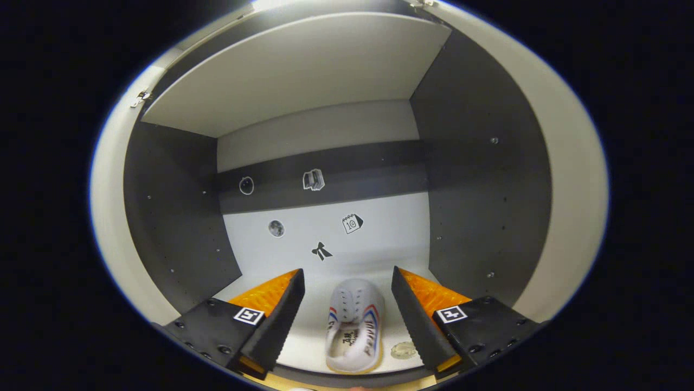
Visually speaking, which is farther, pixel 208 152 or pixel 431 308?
pixel 208 152

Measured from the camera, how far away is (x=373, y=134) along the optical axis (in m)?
0.314

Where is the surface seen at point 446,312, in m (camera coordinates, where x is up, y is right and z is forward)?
(-0.069, 0.052, 0.062)

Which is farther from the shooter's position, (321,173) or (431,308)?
(321,173)

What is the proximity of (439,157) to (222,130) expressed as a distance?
0.461 metres

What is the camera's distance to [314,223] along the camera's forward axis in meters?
0.335

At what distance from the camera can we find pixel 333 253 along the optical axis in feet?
1.113

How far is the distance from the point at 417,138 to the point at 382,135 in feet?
0.236

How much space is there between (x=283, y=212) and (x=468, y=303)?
0.341 metres

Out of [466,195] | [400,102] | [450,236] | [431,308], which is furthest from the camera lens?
[400,102]

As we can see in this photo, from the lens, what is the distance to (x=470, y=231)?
175 millimetres

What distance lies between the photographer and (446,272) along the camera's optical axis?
246 mm

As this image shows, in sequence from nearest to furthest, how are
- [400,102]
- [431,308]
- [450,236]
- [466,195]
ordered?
[431,308]
[466,195]
[450,236]
[400,102]

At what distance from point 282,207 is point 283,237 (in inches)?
2.86

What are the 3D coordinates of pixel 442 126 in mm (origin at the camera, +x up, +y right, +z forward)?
(119, 137, 204)

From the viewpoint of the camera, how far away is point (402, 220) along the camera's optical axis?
12.88 inches

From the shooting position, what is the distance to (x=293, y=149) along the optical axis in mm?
324

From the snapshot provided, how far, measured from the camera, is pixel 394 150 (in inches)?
12.37

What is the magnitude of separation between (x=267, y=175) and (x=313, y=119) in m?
0.162

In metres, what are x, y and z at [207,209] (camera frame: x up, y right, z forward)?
(-0.026, -0.323, 0.297)

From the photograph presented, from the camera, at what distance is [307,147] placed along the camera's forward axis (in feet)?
1.058

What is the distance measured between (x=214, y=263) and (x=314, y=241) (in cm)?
25.3

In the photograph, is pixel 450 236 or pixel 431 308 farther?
pixel 450 236
